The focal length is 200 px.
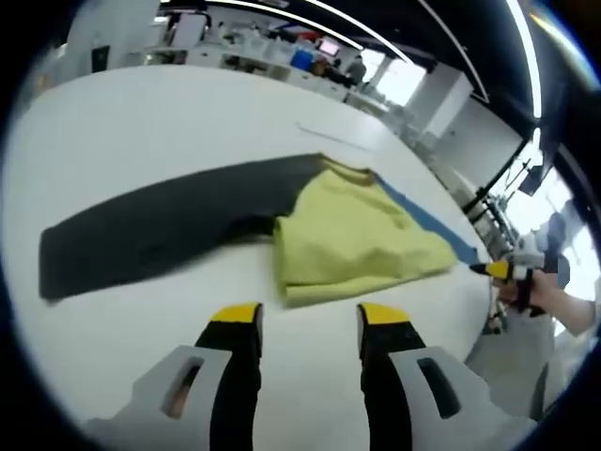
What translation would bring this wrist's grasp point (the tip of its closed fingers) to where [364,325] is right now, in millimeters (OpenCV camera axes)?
(28, -4, -47)

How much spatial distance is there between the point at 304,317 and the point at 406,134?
354.5cm

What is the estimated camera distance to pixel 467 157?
134.34 inches

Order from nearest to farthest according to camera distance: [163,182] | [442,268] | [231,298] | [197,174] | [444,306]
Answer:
[231,298] < [163,182] < [197,174] < [444,306] < [442,268]

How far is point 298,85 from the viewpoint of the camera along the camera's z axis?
6.255 ft

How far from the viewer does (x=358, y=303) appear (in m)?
0.194

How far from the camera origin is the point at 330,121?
59.1 cm

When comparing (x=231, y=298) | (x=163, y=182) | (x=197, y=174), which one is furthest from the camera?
(x=197, y=174)

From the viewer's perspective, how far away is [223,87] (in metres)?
0.476

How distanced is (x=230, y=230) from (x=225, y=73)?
81.3 centimetres

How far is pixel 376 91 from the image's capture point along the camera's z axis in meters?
3.634

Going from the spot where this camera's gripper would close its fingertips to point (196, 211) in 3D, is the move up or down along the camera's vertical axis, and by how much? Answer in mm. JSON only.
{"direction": "up", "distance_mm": 59}

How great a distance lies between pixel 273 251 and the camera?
0.195 metres

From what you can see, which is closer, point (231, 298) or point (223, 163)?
point (231, 298)

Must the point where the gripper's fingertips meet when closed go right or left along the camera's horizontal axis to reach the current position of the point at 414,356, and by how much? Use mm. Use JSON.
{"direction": "right", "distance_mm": 40}

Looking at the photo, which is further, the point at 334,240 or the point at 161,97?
the point at 161,97

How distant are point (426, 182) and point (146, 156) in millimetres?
809

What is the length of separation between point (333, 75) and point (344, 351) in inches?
107.49

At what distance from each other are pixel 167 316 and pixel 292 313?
0.107 m

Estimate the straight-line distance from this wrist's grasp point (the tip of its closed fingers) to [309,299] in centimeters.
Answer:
5.2

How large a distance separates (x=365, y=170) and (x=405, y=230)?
162mm

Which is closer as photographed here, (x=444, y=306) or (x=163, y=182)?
(x=163, y=182)

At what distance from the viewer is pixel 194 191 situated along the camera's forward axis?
19.7cm

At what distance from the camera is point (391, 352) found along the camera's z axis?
5.6 centimetres

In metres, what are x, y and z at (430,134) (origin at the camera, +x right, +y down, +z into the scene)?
(2.302, -1.609, 2.994)

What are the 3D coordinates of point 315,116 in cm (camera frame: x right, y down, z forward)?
(2.4, -33.1, 57.3)

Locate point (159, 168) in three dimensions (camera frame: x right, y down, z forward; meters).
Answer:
(-0.190, -0.066, 0.195)
